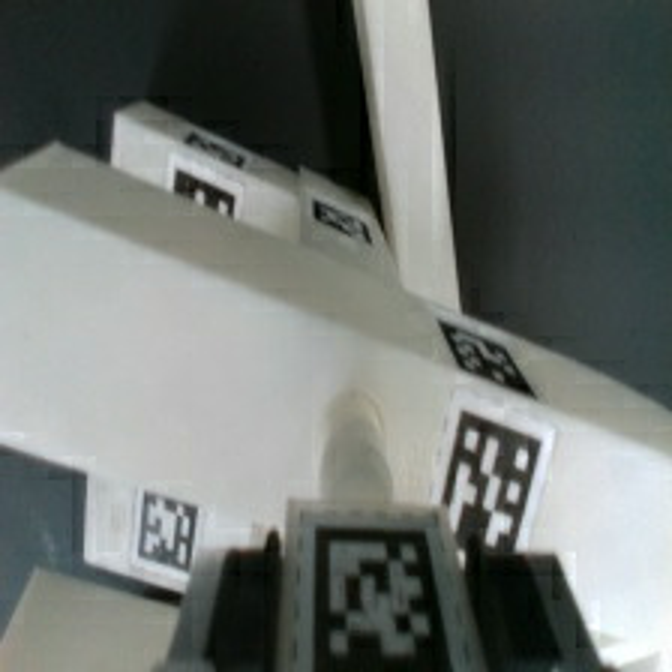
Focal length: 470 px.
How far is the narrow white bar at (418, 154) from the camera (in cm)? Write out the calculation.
Actual span ≈ 2.2 cm
Endpoints: (377, 159), (442, 152)
Span in the image = √((442 - 377)² + (159 - 152)²) = 65 px
Distance from the camera = focal length × actual span / span in the image = 470 × 2.2 / 65 = 15.9 cm
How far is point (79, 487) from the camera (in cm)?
20.5
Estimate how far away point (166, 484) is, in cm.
9.9
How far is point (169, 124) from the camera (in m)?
0.166
